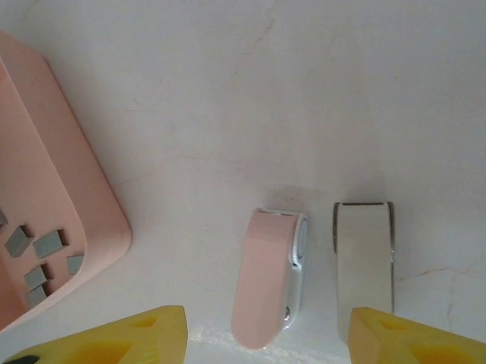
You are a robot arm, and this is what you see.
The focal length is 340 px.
At its longest, the small pink stapler @ (270,281) measures roughly 63 millimeters.
